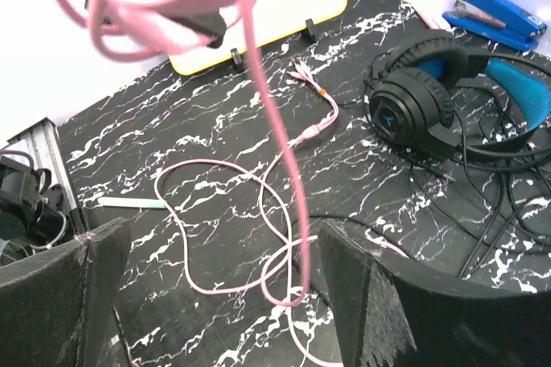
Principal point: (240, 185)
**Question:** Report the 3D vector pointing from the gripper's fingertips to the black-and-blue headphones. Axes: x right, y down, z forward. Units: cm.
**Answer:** (20.8, -11.4, 24.0)

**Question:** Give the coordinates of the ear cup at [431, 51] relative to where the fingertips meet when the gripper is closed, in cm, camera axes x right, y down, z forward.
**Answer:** (24.7, -18.5, 26.4)

